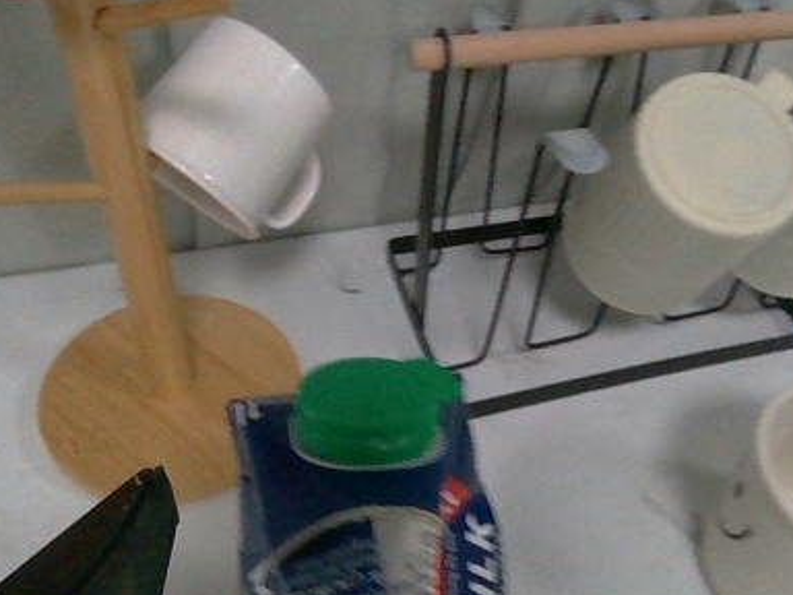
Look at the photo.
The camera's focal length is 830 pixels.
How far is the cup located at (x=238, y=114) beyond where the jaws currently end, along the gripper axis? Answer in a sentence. The forward offset of the cup located at (x=238, y=114) from the gripper's fingertips along the tool axis is 23.9 centimeters.
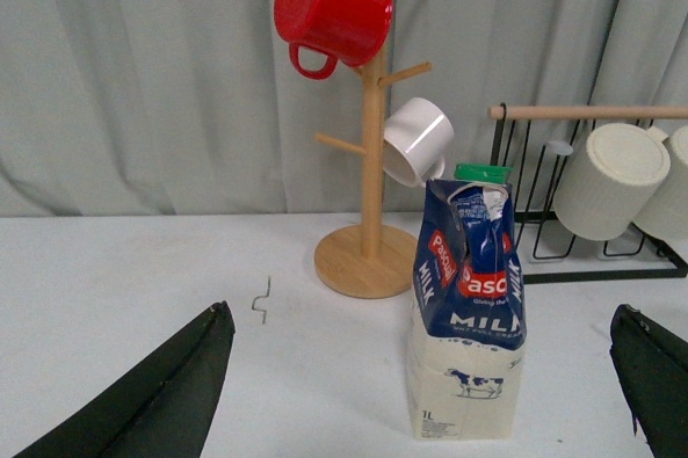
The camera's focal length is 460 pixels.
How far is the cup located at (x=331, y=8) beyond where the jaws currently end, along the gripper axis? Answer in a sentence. The forward offset of the cup located at (x=331, y=8) from the gripper's fingertips along the tool axis is 27.9 centimeters.
